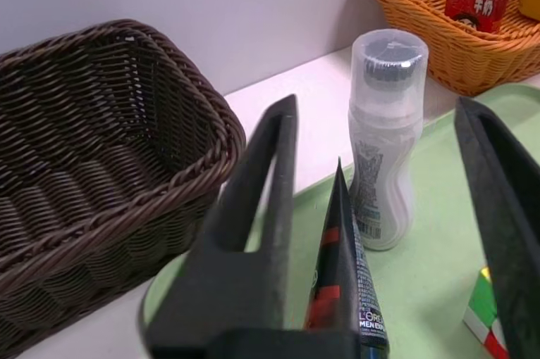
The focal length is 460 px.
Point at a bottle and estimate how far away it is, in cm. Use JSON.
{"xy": [390, 53], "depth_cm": 23.1}
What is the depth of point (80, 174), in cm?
36.2
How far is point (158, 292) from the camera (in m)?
0.28
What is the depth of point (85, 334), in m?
0.28
